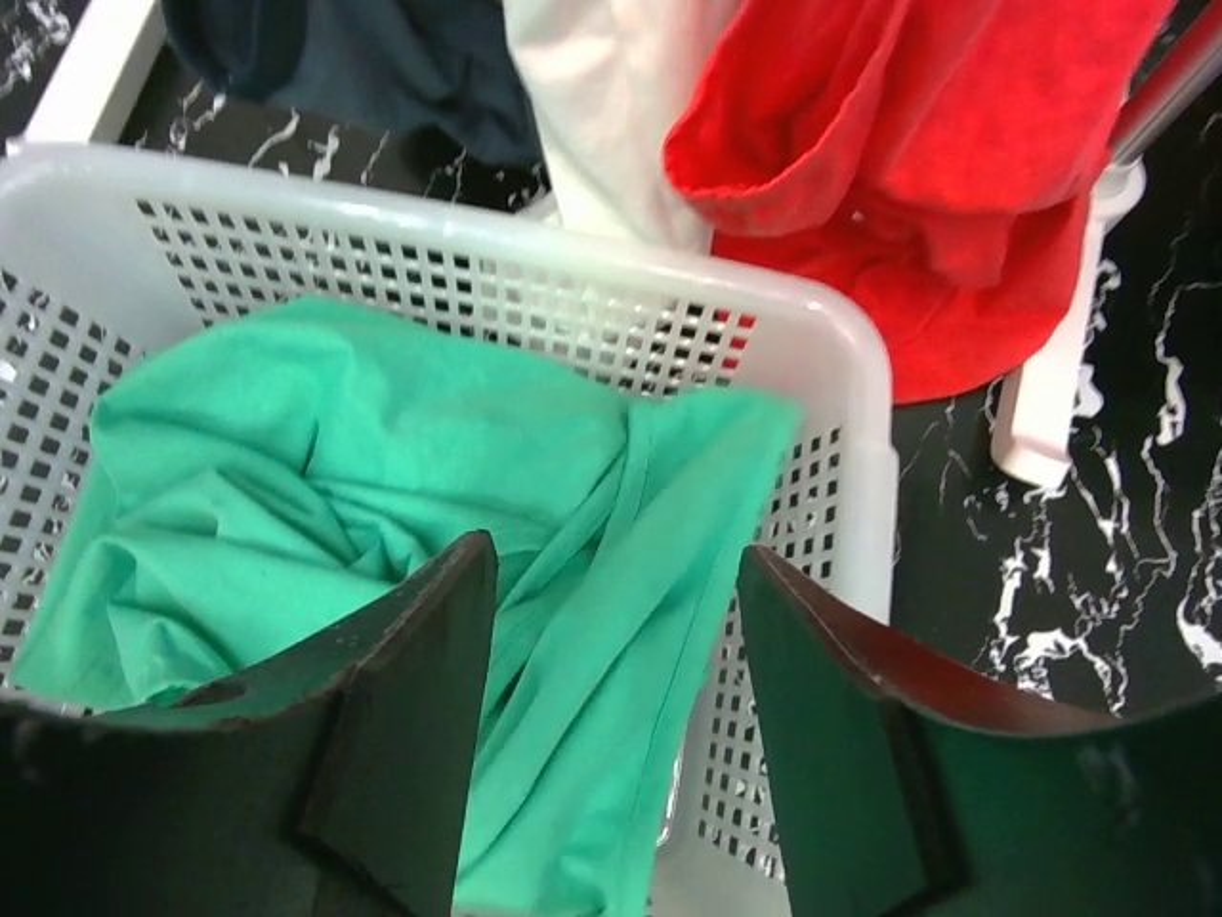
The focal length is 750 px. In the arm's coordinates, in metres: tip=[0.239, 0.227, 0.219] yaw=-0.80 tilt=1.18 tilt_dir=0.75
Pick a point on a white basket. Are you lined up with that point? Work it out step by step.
White basket: pixel (134, 249)
Where the gripper would land if it went straight down: (600, 625)
Gap right in the picture ≈ -0.192 m
Gap up in the picture ≈ 0.153 m
Picture right, in the arm's axes = (cos(yaw), sin(yaw)) = (cos(-0.80), sin(-0.80)) = (0.697, -0.717)
Picture up, in the arm's axes = (-sin(yaw), cos(yaw)) = (0.717, 0.697)
Move = gap right · picture right + gap up · picture up = -0.192 · (0.697, -0.717) + 0.153 · (0.717, 0.697) = (-0.024, 0.244) m
Goal = tip + move = (0.239, 0.227) + (-0.024, 0.244) = (0.215, 0.471) m
Length of the move = √((-0.024)² + 0.244²) = 0.245 m
Lined up (within 0.02 m)? 0.245 ≥ 0.02, so no
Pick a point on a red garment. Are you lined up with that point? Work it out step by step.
Red garment: pixel (902, 153)
Where the gripper would land if it went straight down: (600, 625)
Gap right in the picture ≈ 0.090 m
Gap up in the picture ≈ 0.133 m
Picture right, in the arm's axes = (cos(yaw), sin(yaw)) = (cos(-0.80), sin(-0.80)) = (0.697, -0.717)
Picture up, in the arm's axes = (-sin(yaw), cos(yaw)) = (0.717, 0.697)
Move = gap right · picture right + gap up · picture up = 0.090 · (0.697, -0.717) + 0.133 · (0.717, 0.697) = (0.158, 0.028) m
Goal = tip + move = (0.239, 0.227) + (0.158, 0.028) = (0.397, 0.255) m
Length of the move = √(0.158² + 0.028²) = 0.160 m
Lined up (within 0.02 m)? 0.160 ≥ 0.02, so no
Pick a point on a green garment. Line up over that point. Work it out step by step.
Green garment: pixel (294, 457)
Where the gripper would land if it went straight down: (600, 625)
Gap right in the picture ≈ -0.123 m
Gap up in the picture ≈ 0.070 m
Picture right, in the arm's axes = (cos(yaw), sin(yaw)) = (cos(-0.80), sin(-0.80)) = (0.697, -0.717)
Picture up, in the arm's axes = (-sin(yaw), cos(yaw)) = (0.717, 0.697)
Move = gap right · picture right + gap up · picture up = -0.123 · (0.697, -0.717) + 0.070 · (0.717, 0.697) = (-0.036, 0.137) m
Goal = tip + move = (0.239, 0.227) + (-0.036, 0.137) = (0.203, 0.364) m
Length of the move = √((-0.036)² + 0.137²) = 0.142 m
Lined up to begin with (within 0.02 m)? 0.142 ≥ 0.02, so no
